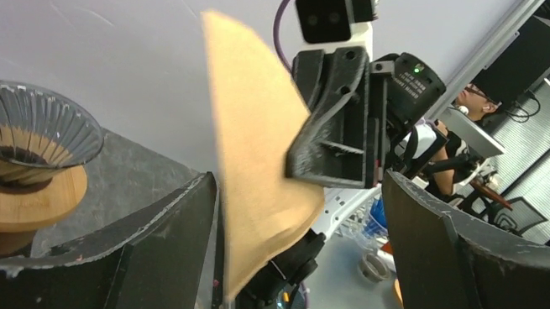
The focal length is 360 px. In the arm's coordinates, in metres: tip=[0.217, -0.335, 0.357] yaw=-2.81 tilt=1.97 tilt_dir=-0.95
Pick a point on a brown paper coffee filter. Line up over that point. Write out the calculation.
Brown paper coffee filter: at (274, 205)
Going straight down, the gripper lands at: (260, 231)
Error right in the picture ≈ 0.002 m
Error up in the picture ≈ 0.015 m
Picture right, in the arm's axes = (cos(yaw), sin(yaw)) = (cos(-2.81), sin(-2.81)) = (-0.946, -0.326)
Picture up, in the arm's axes = (-sin(yaw), cos(yaw)) = (0.326, -0.946)
Move = error right * picture right + error up * picture up = 0.002 * (-0.946, -0.326) + 0.015 * (0.326, -0.946) = (0.003, -0.015) m
Target = tip + move = (0.217, -0.335) + (0.003, -0.015) = (0.220, -0.350) m
Length of the move = sqrt(0.003^2 + (-0.015)^2) = 0.015 m
Already lined up (within 0.02 m)? 0.015 < 0.02, so yes
